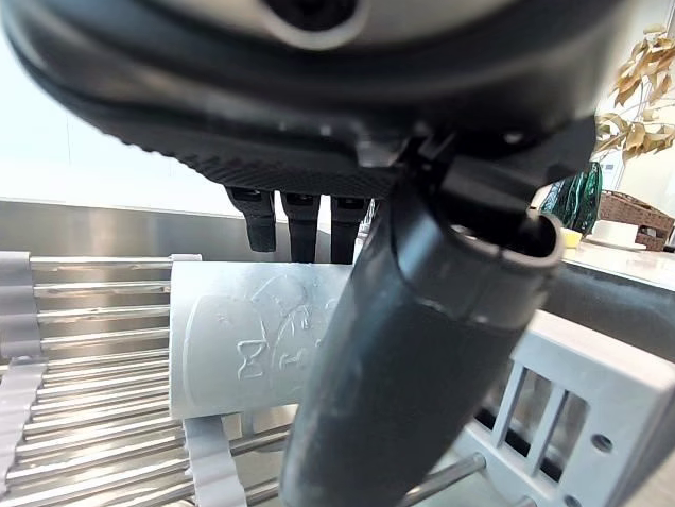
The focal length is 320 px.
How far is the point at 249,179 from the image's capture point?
0.269 feet

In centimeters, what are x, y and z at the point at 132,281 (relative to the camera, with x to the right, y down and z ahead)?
(-13.9, 1.9, 22.6)

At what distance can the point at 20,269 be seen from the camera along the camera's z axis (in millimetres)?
187

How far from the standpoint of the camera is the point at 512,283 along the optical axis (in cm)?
5.1

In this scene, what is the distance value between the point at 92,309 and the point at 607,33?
0.259 m

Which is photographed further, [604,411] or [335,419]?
[604,411]

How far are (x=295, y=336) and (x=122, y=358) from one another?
146mm

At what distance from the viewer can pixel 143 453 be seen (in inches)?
5.00

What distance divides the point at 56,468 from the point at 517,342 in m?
0.169

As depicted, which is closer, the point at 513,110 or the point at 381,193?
the point at 513,110

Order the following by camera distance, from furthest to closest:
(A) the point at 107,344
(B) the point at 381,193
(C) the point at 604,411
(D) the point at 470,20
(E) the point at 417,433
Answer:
(A) the point at 107,344, (C) the point at 604,411, (B) the point at 381,193, (E) the point at 417,433, (D) the point at 470,20

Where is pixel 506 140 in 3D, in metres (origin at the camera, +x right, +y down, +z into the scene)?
(0.029, -0.019, 0.054)

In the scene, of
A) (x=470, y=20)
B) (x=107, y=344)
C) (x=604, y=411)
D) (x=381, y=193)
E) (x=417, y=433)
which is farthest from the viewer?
(x=107, y=344)

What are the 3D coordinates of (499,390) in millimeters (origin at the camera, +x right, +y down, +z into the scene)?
(80, 68, 154)

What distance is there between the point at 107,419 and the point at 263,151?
15.8cm

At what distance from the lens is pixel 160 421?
0.144 m

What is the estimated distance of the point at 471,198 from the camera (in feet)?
0.185

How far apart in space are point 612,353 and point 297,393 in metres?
0.128

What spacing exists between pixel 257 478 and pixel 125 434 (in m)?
0.067

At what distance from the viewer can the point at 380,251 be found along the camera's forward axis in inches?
2.42

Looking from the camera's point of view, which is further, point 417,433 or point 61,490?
point 61,490

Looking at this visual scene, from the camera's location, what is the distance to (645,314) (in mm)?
349

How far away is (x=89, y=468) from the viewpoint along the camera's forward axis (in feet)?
0.410
